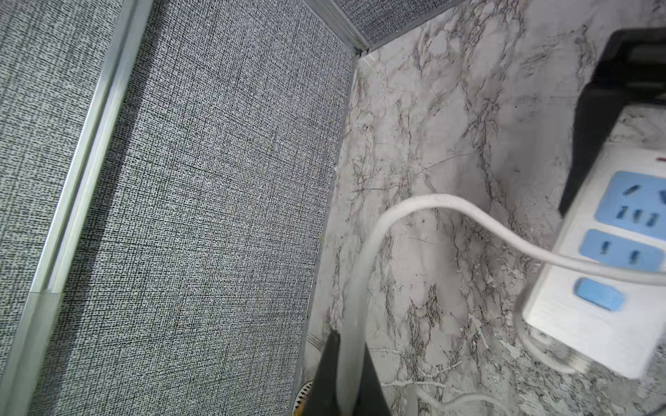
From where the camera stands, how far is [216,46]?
1.537 ft

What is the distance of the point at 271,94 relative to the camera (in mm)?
551

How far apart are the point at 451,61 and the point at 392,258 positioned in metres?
0.400

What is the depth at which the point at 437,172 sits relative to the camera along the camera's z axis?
45.1 centimetres

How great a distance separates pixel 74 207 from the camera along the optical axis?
0.334m

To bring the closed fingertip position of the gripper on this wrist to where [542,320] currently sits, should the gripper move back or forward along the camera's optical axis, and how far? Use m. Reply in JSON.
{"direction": "forward", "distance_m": 0.053}

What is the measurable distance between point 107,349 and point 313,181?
50.2cm

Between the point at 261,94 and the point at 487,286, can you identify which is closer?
the point at 487,286

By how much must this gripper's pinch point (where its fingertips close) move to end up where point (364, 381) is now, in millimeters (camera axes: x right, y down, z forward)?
(7, -4, -27)

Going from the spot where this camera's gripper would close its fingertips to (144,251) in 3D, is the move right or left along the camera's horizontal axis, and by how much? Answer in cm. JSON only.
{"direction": "left", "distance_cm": 35.0}

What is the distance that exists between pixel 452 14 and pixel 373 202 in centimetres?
41.6

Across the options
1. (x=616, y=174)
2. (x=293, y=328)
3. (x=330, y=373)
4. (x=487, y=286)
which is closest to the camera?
(x=330, y=373)

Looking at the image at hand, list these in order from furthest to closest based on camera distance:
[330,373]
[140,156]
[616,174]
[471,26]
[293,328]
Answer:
[293,328] → [471,26] → [140,156] → [616,174] → [330,373]

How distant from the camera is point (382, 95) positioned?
59.4cm

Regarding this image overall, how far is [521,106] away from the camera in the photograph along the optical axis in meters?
0.379

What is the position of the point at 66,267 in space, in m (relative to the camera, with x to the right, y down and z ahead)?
(-0.396, 0.075, 0.336)

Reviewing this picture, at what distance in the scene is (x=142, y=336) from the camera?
1.372ft

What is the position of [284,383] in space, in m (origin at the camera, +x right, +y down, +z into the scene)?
(-0.148, 0.423, 0.614)

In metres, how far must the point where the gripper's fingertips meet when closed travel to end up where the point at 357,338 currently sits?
0.015

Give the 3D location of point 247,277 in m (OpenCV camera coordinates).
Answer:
(-0.215, 0.143, 0.540)

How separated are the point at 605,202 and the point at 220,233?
1.798ft

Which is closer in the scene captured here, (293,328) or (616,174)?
(616,174)

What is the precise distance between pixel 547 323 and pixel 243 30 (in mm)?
654

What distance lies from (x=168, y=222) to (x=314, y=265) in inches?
13.99

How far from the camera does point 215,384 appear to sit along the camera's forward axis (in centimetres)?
50.6

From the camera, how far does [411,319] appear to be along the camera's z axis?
0.427m

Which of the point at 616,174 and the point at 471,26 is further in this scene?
the point at 471,26
